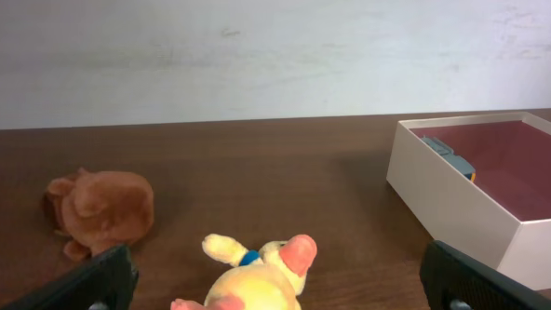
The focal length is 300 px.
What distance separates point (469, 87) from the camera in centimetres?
61.4

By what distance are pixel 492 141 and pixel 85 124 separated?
69.1 cm

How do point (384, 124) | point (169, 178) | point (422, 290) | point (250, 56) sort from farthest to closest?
point (384, 124) → point (250, 56) → point (169, 178) → point (422, 290)

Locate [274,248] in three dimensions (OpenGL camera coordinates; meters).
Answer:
(-0.001, -0.082, -0.267)

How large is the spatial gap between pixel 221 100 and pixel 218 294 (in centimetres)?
42.9

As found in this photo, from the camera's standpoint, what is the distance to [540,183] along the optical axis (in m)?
0.387

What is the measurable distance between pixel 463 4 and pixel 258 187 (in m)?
0.498

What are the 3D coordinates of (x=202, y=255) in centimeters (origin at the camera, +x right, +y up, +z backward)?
(-7.5, -10.4, -31.5)

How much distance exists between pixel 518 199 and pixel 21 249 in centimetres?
59.2

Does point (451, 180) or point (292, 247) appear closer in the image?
point (292, 247)

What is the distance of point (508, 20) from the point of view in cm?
55.4

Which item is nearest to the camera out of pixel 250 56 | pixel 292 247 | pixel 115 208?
pixel 292 247

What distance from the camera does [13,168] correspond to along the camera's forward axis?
46.1 cm

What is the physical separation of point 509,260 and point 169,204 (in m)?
0.357

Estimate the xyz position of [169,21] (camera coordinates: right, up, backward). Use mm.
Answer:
(-178, 224, -507)

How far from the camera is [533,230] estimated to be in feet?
0.752

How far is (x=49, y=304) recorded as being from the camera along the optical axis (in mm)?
63

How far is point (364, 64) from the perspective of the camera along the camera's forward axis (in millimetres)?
572

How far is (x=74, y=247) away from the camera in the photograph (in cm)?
31.3

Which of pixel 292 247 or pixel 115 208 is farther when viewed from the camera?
pixel 115 208

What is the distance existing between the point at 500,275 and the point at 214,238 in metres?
0.211

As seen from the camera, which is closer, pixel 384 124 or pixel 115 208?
pixel 115 208

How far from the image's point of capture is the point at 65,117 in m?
0.573
